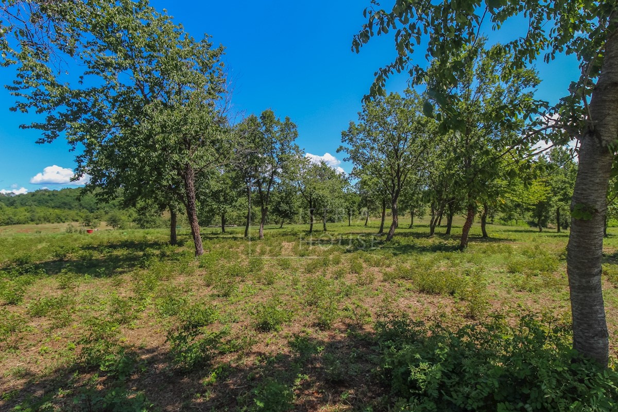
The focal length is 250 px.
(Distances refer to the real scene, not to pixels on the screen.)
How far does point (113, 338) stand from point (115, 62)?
12.2 m

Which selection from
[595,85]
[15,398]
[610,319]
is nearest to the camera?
[595,85]

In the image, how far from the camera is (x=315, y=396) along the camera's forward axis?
3883 mm

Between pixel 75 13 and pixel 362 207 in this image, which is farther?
pixel 362 207

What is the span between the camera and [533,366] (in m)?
3.08

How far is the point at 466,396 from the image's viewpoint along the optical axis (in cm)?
307

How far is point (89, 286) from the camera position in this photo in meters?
9.59

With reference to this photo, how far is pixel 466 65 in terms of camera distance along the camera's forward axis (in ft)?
10.6

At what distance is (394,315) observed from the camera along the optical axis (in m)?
6.20

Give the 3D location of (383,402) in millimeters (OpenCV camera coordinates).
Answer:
(1072, 2810, 3531)

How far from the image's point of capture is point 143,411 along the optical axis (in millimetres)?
3016

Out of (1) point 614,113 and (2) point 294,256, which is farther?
(2) point 294,256

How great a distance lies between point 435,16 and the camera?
2.53 meters

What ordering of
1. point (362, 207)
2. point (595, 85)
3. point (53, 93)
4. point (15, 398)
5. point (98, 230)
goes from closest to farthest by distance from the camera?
point (595, 85) < point (15, 398) < point (53, 93) < point (98, 230) < point (362, 207)

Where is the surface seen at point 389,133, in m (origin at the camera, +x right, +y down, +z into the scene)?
(6.55, -5.92, 20.20)

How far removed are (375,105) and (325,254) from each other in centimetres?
1271

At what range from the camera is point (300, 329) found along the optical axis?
6211mm

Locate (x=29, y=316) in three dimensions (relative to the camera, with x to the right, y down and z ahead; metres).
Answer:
(-7.84, 3.11, 6.93)

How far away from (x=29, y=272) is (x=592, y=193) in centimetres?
1805

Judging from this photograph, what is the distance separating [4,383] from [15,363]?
0.85 m

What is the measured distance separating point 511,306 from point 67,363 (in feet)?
35.4

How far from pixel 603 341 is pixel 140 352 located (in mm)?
7821

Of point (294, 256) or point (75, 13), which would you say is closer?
point (75, 13)
